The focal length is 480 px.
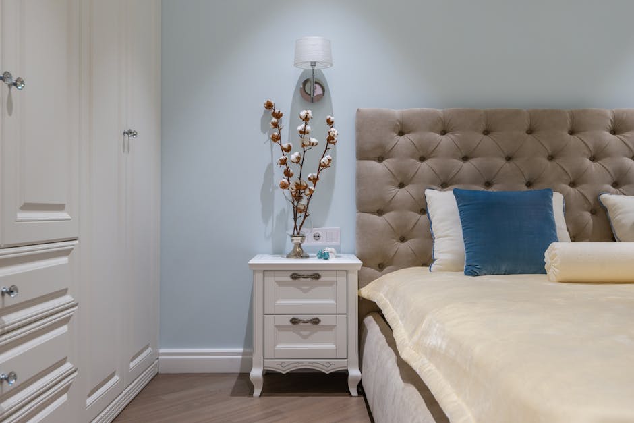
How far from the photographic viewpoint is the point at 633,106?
2512 millimetres

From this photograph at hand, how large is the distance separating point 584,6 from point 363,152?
1.42m

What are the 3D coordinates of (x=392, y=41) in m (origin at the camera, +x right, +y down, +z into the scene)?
(0.39, -0.88, 2.46)

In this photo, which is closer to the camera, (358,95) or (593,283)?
(593,283)

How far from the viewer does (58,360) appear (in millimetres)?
1418

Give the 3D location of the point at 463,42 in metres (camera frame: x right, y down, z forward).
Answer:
(0.76, -0.88, 2.48)

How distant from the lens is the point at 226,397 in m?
2.08

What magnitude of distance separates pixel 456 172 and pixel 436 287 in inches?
36.0

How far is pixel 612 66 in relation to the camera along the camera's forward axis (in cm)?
251

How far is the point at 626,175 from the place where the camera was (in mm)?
2363

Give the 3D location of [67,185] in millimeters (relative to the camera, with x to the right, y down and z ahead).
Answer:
(-774, -80, 1480)

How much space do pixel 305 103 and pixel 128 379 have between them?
1.52 metres

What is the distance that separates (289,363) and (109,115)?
124cm

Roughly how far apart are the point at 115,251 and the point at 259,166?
0.85 meters

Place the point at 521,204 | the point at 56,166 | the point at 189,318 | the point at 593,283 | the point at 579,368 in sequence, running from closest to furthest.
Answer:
the point at 579,368, the point at 56,166, the point at 593,283, the point at 521,204, the point at 189,318

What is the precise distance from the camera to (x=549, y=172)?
234cm

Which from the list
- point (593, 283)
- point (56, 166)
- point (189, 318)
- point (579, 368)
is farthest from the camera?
point (189, 318)

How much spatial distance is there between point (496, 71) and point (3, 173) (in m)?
2.24

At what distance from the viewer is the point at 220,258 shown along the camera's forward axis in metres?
2.44

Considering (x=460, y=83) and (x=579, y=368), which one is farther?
(x=460, y=83)

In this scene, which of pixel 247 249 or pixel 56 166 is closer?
pixel 56 166

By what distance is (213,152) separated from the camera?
2432mm

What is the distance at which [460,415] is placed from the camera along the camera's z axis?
0.93 meters
